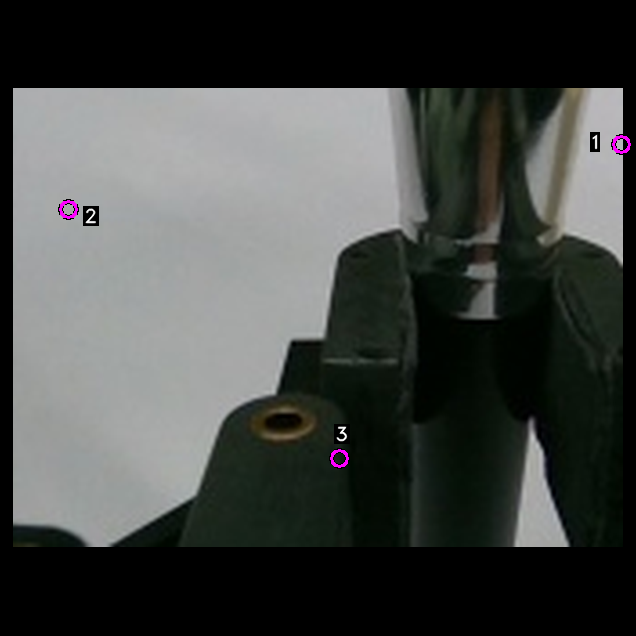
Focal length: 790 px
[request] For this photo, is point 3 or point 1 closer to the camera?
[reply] point 3
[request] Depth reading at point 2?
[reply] 33.9 centimeters
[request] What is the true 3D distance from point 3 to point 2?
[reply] 29.7 centimeters
